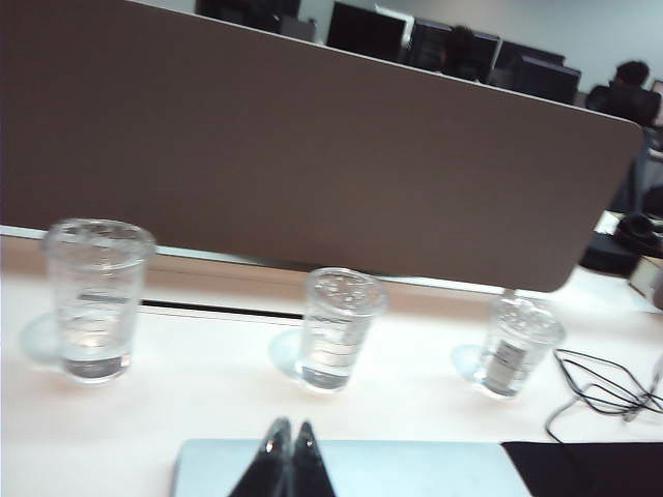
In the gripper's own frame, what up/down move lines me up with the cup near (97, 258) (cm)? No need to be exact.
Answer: down by 13 cm
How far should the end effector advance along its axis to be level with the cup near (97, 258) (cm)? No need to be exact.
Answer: 29 cm
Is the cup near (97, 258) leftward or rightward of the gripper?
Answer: left
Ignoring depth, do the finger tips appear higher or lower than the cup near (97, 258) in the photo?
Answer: lower
